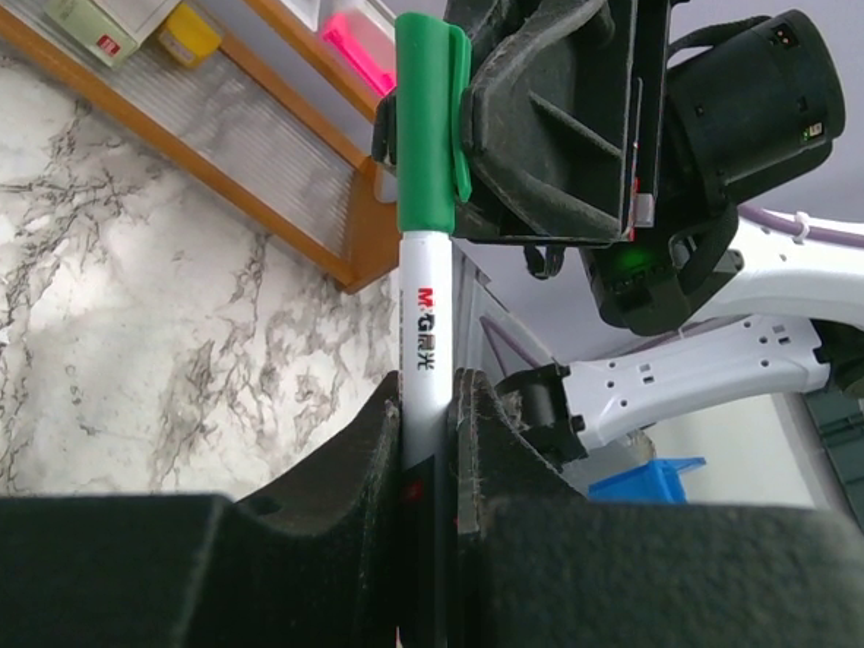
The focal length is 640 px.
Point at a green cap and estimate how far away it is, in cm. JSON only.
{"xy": [430, 41], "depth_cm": 11.3}
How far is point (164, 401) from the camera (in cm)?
39.5
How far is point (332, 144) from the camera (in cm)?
66.6
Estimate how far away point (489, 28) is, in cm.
16.0
